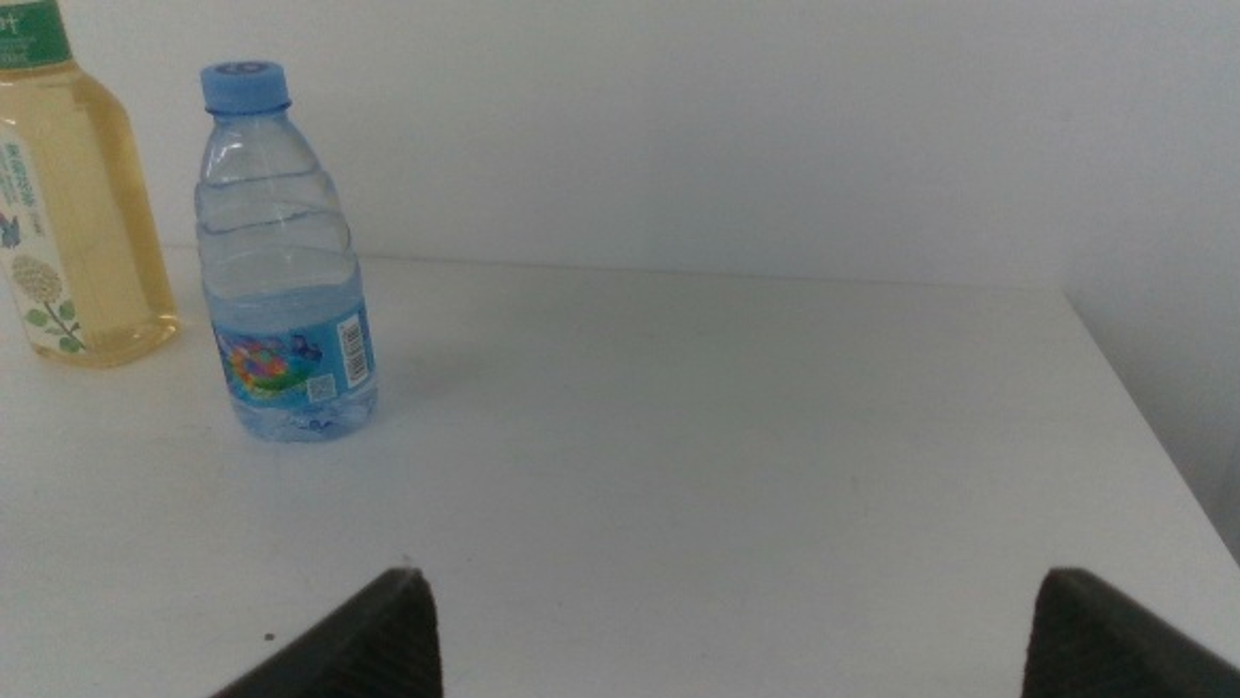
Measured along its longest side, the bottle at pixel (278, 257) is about 16.3 centimetres.
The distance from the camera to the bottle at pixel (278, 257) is 40.3 centimetres.
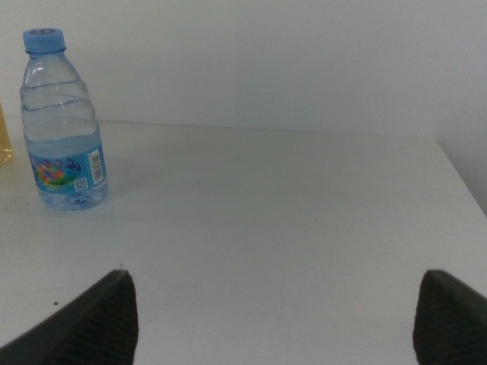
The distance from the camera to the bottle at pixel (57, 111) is 39.9 centimetres.
